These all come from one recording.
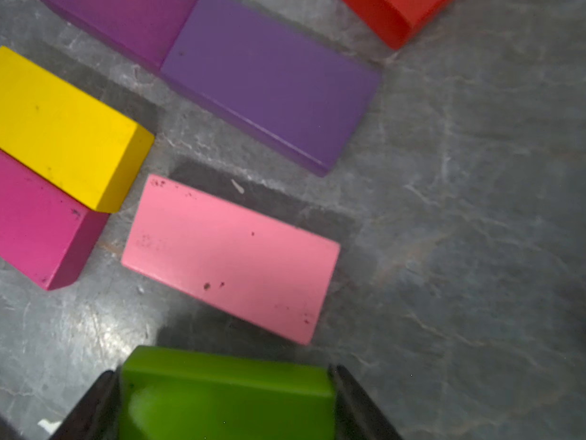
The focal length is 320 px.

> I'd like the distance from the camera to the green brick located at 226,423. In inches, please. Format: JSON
{"estimate_in": 3.4}
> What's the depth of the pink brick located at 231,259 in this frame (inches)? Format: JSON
{"estimate_in": 3.6}
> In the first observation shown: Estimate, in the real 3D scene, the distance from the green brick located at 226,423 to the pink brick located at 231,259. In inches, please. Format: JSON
{"estimate_in": 1.6}
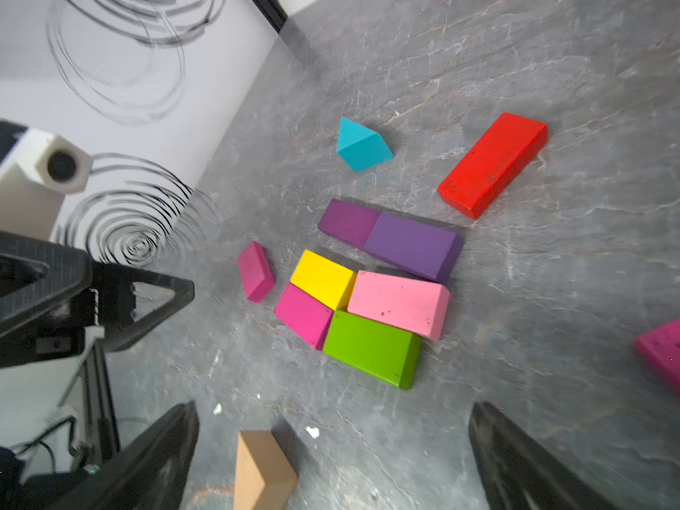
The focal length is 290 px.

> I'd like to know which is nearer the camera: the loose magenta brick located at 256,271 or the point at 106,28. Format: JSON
{"estimate": "loose magenta brick located at 256,271"}
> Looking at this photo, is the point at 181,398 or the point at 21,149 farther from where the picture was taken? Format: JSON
{"estimate": "point at 181,398"}
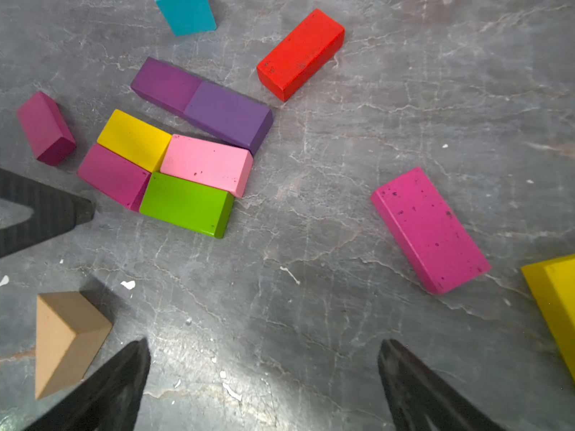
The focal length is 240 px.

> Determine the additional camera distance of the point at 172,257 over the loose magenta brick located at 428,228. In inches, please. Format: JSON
{"estimate_in": 1.0}
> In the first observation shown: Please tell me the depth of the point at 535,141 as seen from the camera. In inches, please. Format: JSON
{"estimate_in": 4.4}
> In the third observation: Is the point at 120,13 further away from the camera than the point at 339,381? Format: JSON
{"estimate": true}
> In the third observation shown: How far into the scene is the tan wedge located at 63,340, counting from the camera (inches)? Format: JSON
{"estimate_in": 5.1}
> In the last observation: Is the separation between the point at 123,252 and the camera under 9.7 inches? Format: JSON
{"estimate": true}
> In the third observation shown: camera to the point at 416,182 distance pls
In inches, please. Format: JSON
{"estimate_in": 5.7}
